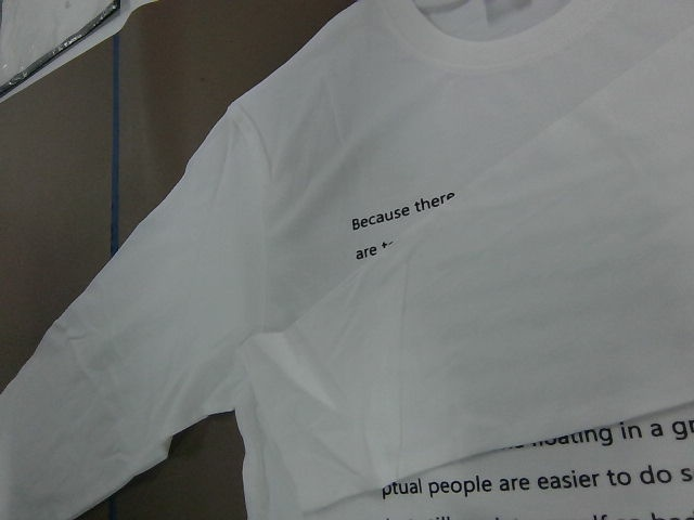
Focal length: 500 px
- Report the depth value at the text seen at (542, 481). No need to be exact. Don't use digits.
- two hundred eighty-two millimetres
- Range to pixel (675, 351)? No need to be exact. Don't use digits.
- two hundred sixty-four millimetres
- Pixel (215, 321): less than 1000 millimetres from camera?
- yes
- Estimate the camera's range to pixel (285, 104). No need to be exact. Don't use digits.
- four hundred twenty-eight millimetres
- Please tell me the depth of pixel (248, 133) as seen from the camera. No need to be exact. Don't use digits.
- four hundred forty millimetres
